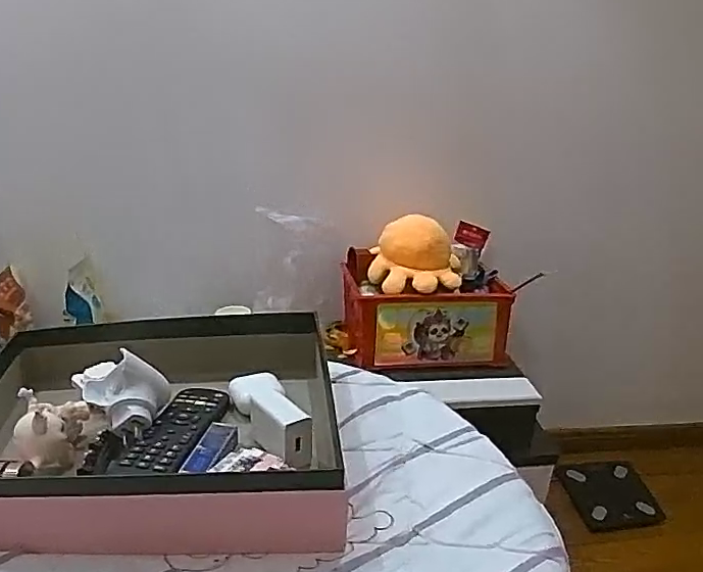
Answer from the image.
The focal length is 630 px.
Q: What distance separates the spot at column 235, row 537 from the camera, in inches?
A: 13.6 inches.
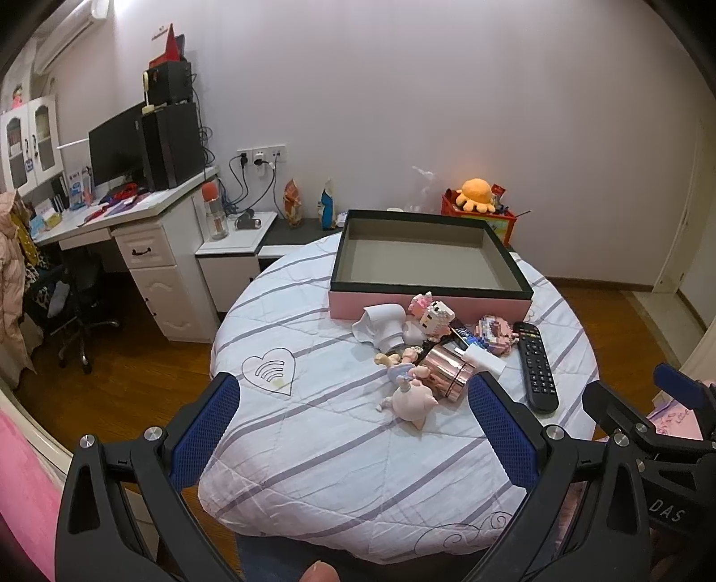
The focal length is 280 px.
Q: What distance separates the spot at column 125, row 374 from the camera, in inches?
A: 41.1 inches.
